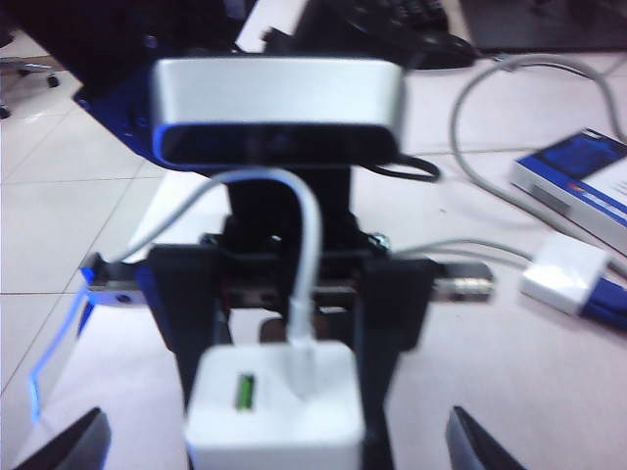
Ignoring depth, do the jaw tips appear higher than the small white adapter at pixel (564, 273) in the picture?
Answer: no
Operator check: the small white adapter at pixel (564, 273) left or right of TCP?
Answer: right
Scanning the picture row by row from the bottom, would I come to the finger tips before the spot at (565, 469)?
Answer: no
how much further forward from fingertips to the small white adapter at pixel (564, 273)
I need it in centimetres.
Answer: 19.4 centimetres
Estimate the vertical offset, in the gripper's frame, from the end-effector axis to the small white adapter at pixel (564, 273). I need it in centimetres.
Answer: down by 10.6 centimetres
